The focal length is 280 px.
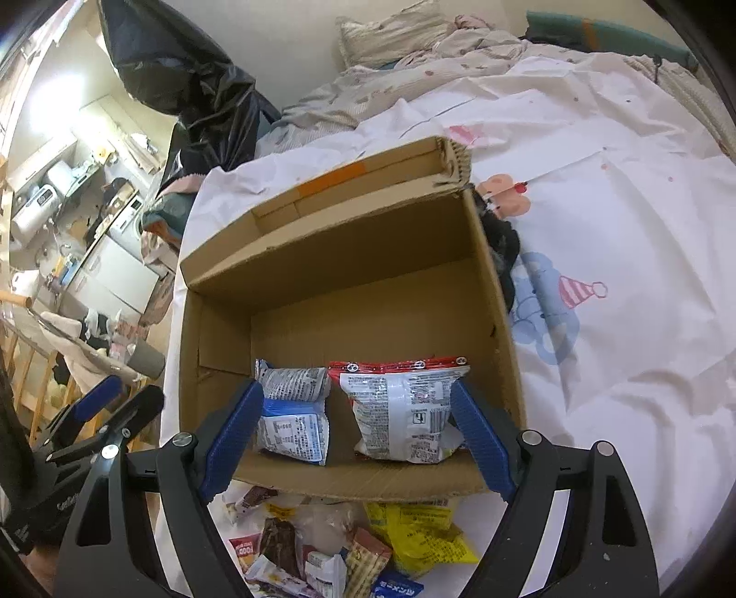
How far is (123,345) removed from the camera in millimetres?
1609

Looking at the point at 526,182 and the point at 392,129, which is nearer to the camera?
the point at 526,182

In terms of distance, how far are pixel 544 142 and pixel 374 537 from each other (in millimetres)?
521

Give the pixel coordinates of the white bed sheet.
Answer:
(620, 275)

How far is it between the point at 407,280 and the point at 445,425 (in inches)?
5.61

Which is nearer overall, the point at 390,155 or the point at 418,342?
the point at 418,342

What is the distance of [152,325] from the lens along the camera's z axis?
190.0 cm

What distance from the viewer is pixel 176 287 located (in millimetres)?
470

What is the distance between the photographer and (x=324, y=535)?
19.5 cm

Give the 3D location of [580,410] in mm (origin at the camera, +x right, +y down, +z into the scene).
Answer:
(178, 83, 162)

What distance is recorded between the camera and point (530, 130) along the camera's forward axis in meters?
0.331

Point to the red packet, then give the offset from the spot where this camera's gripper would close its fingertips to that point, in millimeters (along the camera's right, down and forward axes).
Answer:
(405, 414), offset (32, 36, 51)

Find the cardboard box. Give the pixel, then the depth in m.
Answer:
(349,239), 0.214 m

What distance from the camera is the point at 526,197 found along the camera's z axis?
0.944ft

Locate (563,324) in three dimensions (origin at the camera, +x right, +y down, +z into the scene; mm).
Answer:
(184, 16, 202)

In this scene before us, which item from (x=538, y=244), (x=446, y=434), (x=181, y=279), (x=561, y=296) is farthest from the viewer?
(x=181, y=279)

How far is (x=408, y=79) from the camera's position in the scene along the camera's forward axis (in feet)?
1.979

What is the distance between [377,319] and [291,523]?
0.743 ft

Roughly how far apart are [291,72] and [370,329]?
1526 millimetres

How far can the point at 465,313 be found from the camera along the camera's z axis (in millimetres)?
238
